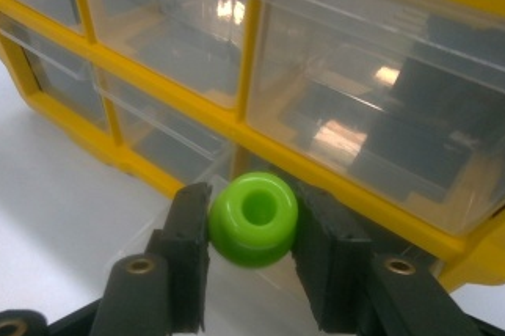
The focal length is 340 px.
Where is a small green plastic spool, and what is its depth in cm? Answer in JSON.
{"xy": [251, 223], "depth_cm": 9.4}
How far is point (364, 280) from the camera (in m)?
0.071
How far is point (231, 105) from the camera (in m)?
0.186
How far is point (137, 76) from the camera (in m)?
0.212
